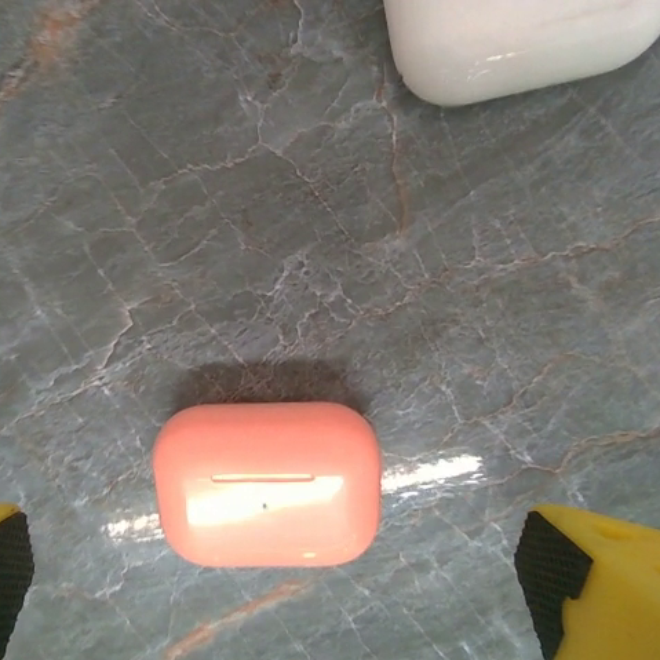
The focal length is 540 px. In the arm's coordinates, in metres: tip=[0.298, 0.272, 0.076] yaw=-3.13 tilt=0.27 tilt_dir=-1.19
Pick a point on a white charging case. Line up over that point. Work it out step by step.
White charging case: at (528, 42)
Spot straight below the gripper: (289, 435)
Offset right in the image: about 0.050 m
Offset up in the image: about 0.089 m
Image right, in the arm's axes = (cos(yaw), sin(yaw)) = (cos(-3.13), sin(-3.13)) = (-1.000, -0.012)
Image up, in the arm's axes = (-sin(yaw), cos(yaw)) = (0.012, -1.000)
Move = offset right * image right + offset up * image up = 0.050 * (-1.000, -0.012) + 0.089 * (0.012, -1.000) = (-0.049, -0.090) m
New position = tip + move = (0.298, 0.272) + (-0.049, -0.090) = (0.249, 0.182) m
Length of the move = sqrt((-0.049)^2 + (-0.090)^2) = 0.102 m
Lined up already (within 0.02 m)? 0.102 >= 0.02, so no
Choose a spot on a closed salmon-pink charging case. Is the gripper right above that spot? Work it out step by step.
Closed salmon-pink charging case: at (266, 482)
Spot straight below the gripper: (289, 435)
Offset right in the image: about -0.005 m
Offset up in the image: about -0.011 m
Image right, in the arm's axes = (cos(yaw), sin(yaw)) = (cos(-3.13), sin(-3.13)) = (-1.000, -0.012)
Image up, in the arm's axes = (-sin(yaw), cos(yaw)) = (0.012, -1.000)
Move = offset right * image right + offset up * image up = -0.005 * (-1.000, -0.012) + (-0.011) * (0.012, -1.000) = (0.005, 0.011) m
New position = tip + move = (0.298, 0.272) + (0.005, 0.011) = (0.303, 0.283) m
Length of the move = sqrt(0.005^2 + 0.011^2) = 0.012 m
Lined up (within 0.02 m)? 0.012 < 0.02, so yes
